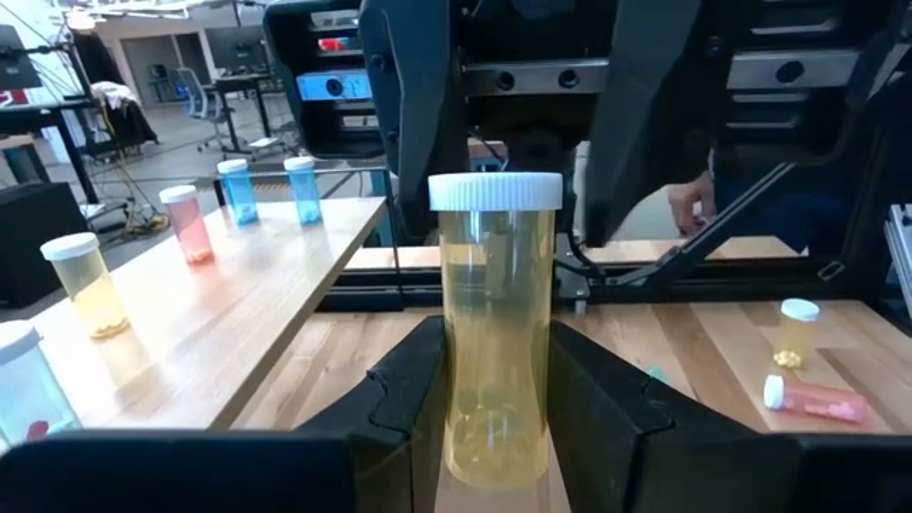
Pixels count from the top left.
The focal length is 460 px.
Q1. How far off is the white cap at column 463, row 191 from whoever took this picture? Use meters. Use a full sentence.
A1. Relative to the camera, the white cap at column 463, row 191 sits at a depth of 0.086 m.

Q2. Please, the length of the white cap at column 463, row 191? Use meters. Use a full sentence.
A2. At full length, the white cap at column 463, row 191 measures close to 0.026 m.

